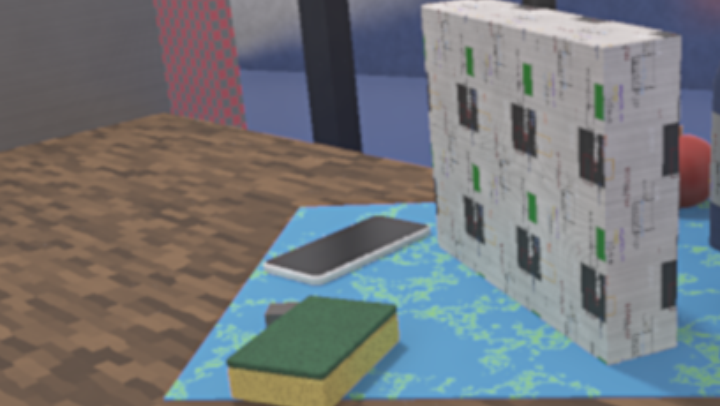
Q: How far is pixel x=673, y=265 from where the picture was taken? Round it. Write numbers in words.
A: Sixty-nine centimetres
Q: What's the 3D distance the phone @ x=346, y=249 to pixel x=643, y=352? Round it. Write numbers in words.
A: Thirty-one centimetres
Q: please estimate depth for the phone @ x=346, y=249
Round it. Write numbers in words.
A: Ninety-three centimetres
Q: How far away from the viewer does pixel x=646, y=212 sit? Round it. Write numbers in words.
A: Sixty-seven centimetres
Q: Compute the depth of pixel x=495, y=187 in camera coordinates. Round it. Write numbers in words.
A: Eighty-one centimetres
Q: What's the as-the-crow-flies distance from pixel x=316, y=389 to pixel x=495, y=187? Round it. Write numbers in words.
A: Twenty-three centimetres
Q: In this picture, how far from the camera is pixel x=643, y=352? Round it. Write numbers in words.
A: Seventy centimetres
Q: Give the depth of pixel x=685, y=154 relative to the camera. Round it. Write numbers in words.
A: Ninety-five centimetres
